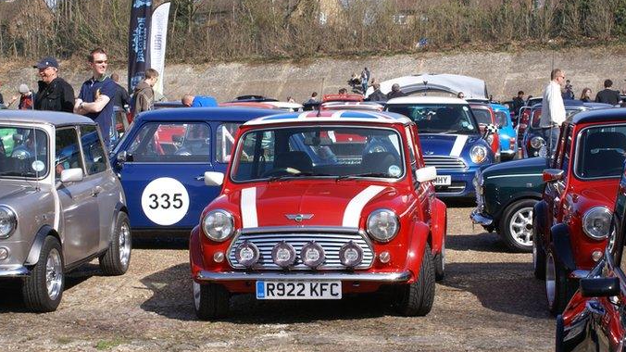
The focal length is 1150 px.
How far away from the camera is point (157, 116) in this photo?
13488mm

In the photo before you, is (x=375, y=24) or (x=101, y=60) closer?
(x=101, y=60)

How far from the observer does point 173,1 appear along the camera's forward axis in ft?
207

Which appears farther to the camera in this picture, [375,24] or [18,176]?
[375,24]

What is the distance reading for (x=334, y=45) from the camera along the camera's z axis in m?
59.8

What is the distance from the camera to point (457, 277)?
11371 millimetres

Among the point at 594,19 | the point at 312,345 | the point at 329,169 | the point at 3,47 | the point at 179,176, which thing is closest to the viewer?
the point at 312,345

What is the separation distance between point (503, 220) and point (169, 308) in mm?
4928

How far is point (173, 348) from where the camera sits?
8.06m

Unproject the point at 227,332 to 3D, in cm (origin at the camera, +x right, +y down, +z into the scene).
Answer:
(-65, 117, 864)

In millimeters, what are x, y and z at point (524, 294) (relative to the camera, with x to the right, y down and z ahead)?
(1915, 1069, 10453)

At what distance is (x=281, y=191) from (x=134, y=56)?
20.8m

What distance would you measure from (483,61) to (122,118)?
41.9 m

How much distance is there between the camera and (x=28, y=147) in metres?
10.1

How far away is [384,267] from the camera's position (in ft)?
28.7

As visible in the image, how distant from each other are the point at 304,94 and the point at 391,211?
48.8m

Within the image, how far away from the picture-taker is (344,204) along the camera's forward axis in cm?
893

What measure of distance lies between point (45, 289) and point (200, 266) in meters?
1.36

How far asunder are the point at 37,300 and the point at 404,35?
1997 inches

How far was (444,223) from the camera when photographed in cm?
1101

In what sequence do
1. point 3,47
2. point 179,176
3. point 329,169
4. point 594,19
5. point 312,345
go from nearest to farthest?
point 312,345 < point 329,169 < point 179,176 < point 594,19 < point 3,47

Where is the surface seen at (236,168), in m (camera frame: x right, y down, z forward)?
(-0.66, -0.07, 9.84)

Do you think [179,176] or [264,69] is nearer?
[179,176]
